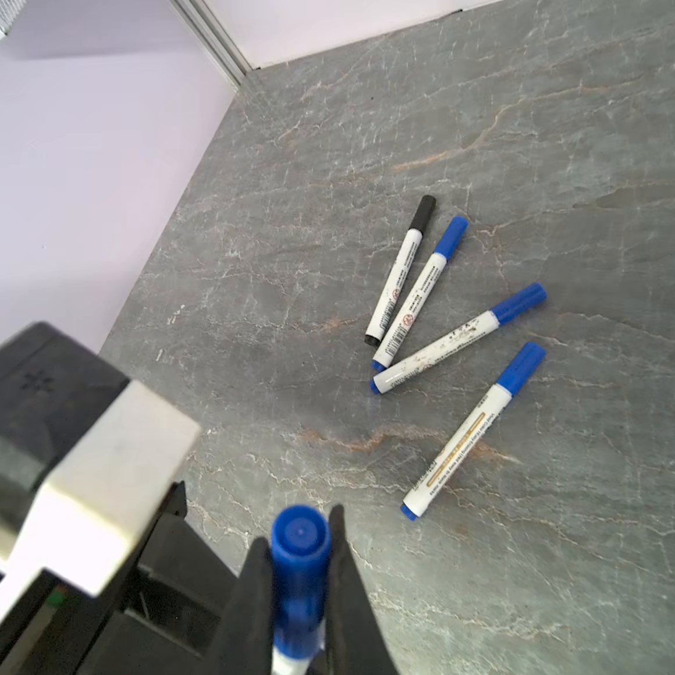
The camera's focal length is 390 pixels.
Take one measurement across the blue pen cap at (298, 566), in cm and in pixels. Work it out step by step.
True span ≈ 3.6 cm
Opposite edges: (288, 656), (305, 505)
Span in the image = √((305 − 288)² + (656 − 505)²) = 152 px
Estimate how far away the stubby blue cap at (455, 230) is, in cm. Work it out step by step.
True span ≈ 3.4 cm
Opposite edges: (442, 254), (463, 217)
Span in the image = √((463 − 442)² + (254 − 217)²) = 43 px
Depth = focal length × true span ÷ span in the image = 390 × 3.4 ÷ 43 = 30.8 cm
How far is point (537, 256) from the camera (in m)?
0.29
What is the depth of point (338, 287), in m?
0.39
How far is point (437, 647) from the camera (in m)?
0.24
